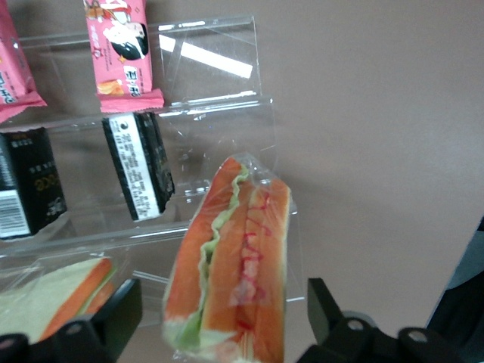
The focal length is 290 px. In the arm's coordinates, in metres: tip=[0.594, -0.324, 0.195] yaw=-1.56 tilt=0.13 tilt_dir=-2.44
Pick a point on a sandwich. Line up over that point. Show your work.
Sandwich: at (234, 265)
Where the gripper would land: (227, 281)
Error right in the image ~ 0.004 m
Error up in the image ~ 0.024 m
Image right, in the arm's axes = (cos(yaw), sin(yaw)) = (cos(-1.56), sin(-1.56)) = (0.011, -1.000)
Image up, in the arm's axes = (-sin(yaw), cos(yaw)) = (1.000, 0.011)
Move = error right * image right + error up * image up = 0.004 * (0.011, -1.000) + 0.024 * (1.000, 0.011) = (0.024, -0.004) m
Goal = tip + move = (0.594, -0.324) + (0.024, -0.004) = (0.618, -0.328) m
Distance to move = sqrt(0.024**2 + (-0.004)**2) = 0.024 m
Already lined up (within 0.02 m)? 0.024 >= 0.02, so no
